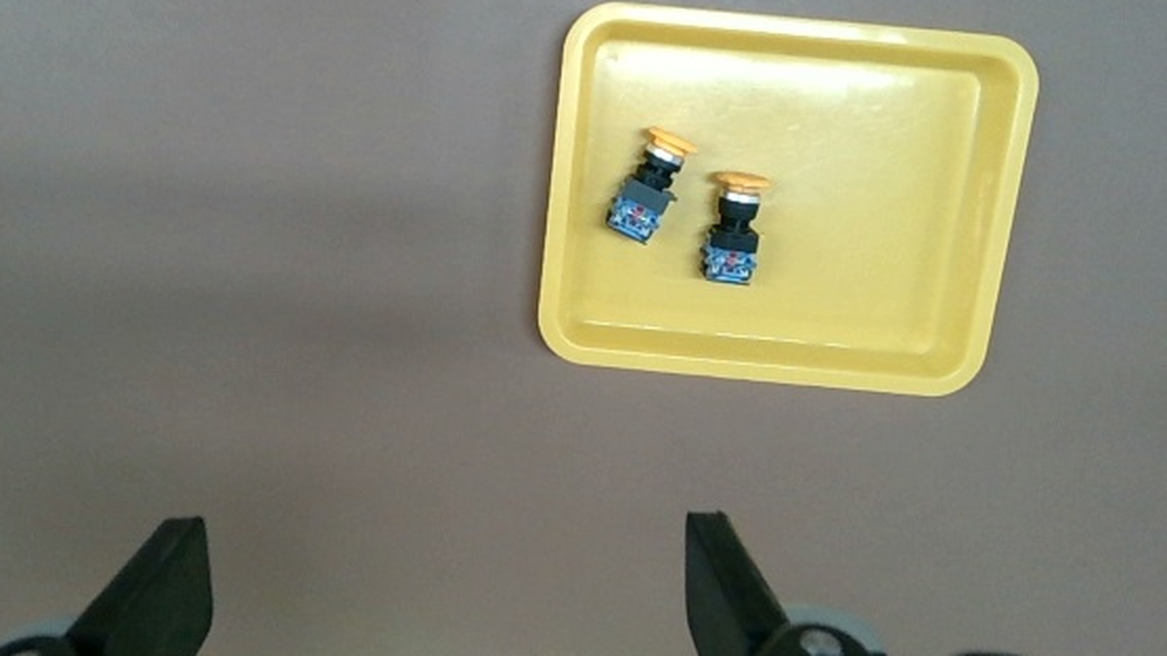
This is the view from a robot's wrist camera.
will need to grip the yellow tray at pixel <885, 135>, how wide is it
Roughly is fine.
334mm
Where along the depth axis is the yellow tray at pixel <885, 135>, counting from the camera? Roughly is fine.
597mm
